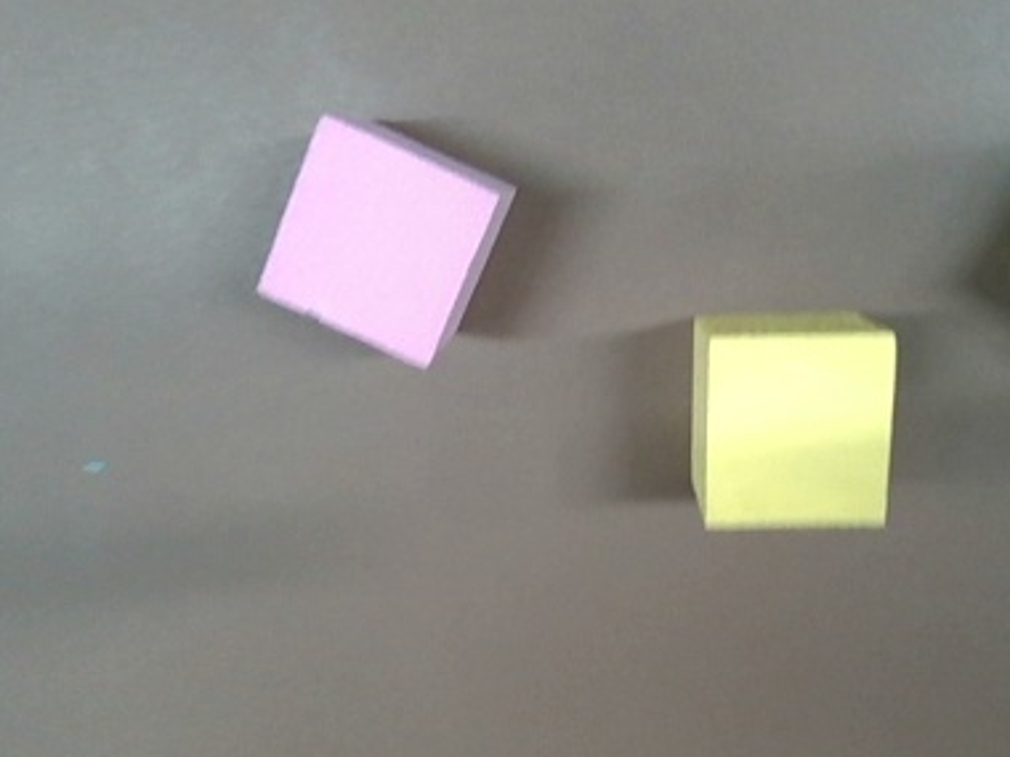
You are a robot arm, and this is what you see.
(1) Tell me if the pink block at pixel (389, 227) would slide into a 120 millimetres opening without touching the sides. Write 1 for yes and 0 for no.
Solution: 1
(2) I'd like the distance from the camera to the pink block at pixel (389, 227). In millimetres, please.
Solution: 320
